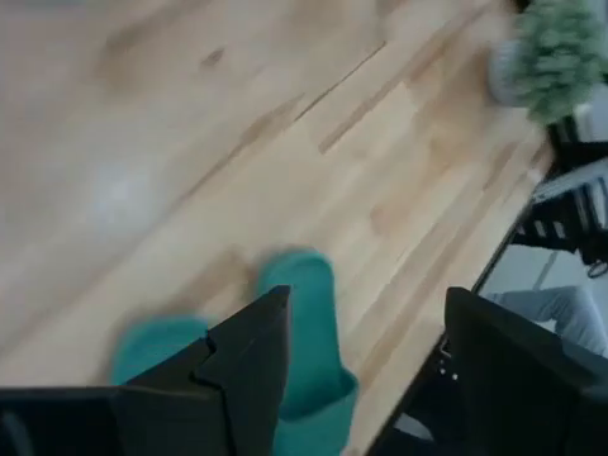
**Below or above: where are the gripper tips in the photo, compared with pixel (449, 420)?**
above

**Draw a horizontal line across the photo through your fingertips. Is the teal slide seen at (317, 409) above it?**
no

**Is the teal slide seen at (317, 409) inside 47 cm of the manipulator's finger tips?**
yes

